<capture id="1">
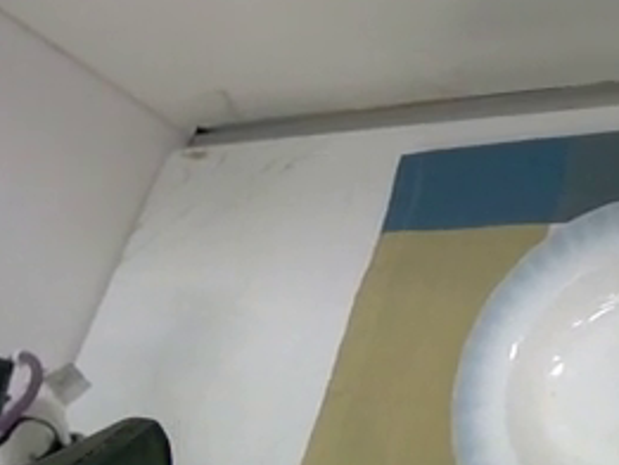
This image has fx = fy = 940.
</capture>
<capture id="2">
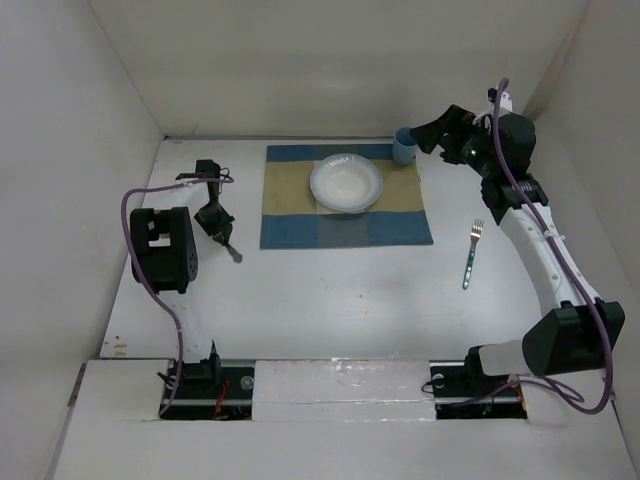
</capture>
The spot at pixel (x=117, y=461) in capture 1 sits 13cm from the camera.
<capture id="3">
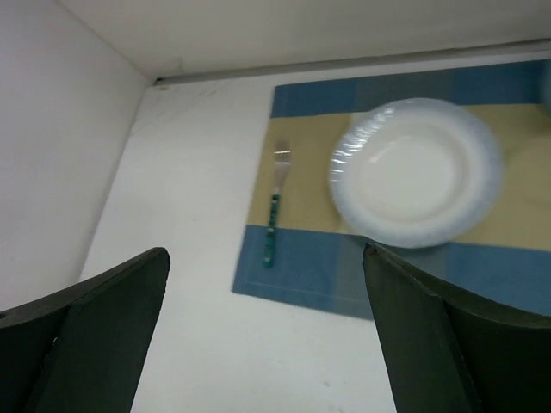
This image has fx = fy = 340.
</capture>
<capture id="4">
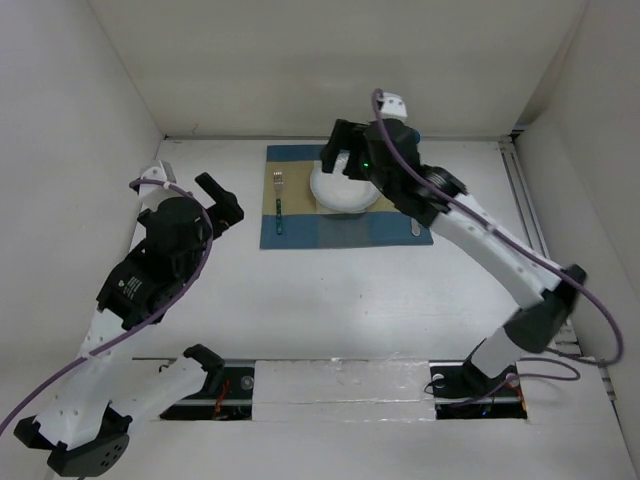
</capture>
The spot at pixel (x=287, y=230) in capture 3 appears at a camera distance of 52cm.
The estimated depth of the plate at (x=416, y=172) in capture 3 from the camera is 46cm.
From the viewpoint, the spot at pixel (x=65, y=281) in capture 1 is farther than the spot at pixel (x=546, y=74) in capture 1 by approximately 28cm.
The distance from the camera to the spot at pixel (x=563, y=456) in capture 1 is 49cm.
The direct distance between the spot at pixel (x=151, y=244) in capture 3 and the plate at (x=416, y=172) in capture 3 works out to 47cm.
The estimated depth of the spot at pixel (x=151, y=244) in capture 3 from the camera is 63cm.
